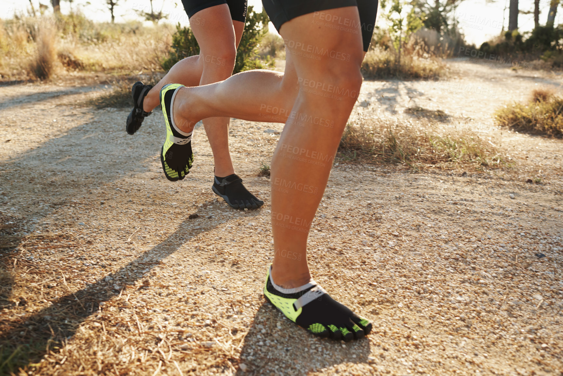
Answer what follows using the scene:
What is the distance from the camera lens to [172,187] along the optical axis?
2.51m

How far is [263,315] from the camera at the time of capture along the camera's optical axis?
1334 millimetres

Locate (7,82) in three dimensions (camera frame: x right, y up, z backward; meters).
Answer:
(-4.78, 1.84, -6.74)

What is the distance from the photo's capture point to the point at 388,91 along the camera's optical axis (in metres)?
6.34

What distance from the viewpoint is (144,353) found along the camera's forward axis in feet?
3.66

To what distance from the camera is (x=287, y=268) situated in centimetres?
132

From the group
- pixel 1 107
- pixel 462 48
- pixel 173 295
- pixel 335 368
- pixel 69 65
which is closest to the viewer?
pixel 335 368

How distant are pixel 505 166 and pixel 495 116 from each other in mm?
2009

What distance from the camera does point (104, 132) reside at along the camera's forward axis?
380 cm

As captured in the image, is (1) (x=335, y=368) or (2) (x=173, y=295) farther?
(2) (x=173, y=295)

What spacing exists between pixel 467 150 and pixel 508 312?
2.11 m

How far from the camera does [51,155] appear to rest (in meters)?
3.05

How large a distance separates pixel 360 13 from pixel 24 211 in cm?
186

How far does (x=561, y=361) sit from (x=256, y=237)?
49.0 inches

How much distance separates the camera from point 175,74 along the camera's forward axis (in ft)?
7.77

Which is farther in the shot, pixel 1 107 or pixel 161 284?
pixel 1 107

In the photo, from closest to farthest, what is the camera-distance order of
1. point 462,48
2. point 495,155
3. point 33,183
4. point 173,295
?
point 173,295 < point 33,183 < point 495,155 < point 462,48

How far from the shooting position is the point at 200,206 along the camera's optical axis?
7.36 feet

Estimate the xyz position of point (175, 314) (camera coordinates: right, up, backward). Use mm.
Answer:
(-358, -424, -1297)

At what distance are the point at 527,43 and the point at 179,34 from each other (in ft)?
40.4

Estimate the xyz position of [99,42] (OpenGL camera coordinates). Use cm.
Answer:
(-529, 422, -1118)

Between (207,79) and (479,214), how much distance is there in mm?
1716

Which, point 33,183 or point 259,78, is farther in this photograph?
point 33,183
